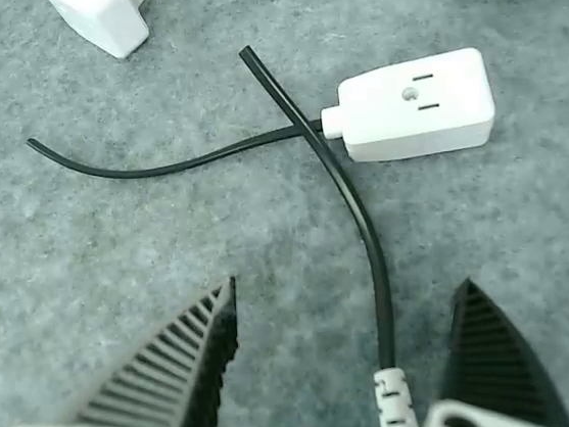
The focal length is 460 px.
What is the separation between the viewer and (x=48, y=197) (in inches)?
7.64

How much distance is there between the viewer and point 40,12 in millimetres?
238

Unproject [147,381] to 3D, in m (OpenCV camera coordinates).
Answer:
(-0.025, 0.031, 0.086)

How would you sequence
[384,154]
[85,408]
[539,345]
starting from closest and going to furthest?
[85,408] → [539,345] → [384,154]

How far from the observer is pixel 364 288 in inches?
6.09

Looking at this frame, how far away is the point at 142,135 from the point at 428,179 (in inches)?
4.64

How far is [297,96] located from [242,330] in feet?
0.309

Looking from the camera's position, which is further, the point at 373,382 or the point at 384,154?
the point at 384,154

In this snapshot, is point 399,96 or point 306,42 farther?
point 306,42

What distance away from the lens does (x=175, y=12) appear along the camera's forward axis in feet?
0.714

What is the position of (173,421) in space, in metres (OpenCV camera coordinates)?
(-0.018, 0.034, 0.077)

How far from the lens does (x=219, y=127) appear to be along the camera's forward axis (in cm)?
18.9

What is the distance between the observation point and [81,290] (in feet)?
0.576

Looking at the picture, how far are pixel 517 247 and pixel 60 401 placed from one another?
6.41 inches

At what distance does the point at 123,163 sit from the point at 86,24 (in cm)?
6.7

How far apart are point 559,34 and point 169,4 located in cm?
16.8

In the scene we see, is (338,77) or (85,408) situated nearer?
(85,408)

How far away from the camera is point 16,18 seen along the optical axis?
0.788ft

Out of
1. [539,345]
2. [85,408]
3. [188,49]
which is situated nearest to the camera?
[85,408]

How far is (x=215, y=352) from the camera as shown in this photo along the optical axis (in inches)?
3.84

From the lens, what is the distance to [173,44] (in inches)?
8.30

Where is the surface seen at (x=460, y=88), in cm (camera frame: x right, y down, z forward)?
(5.8, -4.1, 15.1)

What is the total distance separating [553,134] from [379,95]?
0.061 meters
